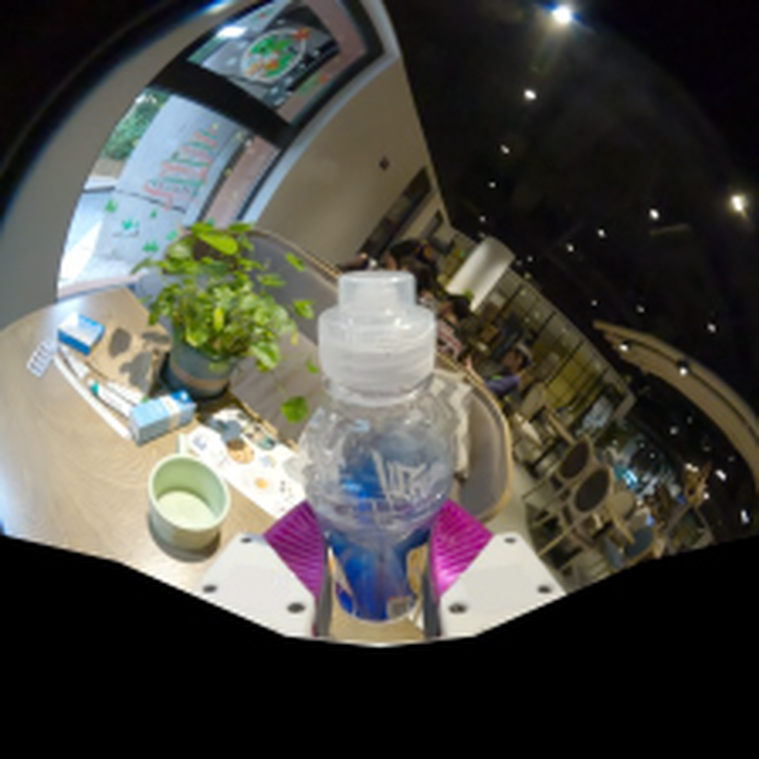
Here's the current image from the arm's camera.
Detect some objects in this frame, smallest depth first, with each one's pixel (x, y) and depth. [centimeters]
- light green cup: [191, 503], 30.8 cm
- blue and white box: [157, 418], 32.9 cm
- green potted plant: [221, 306], 36.0 cm
- white illustrated paper: [232, 442], 44.6 cm
- white cylindrical lampshade: [482, 269], 465.6 cm

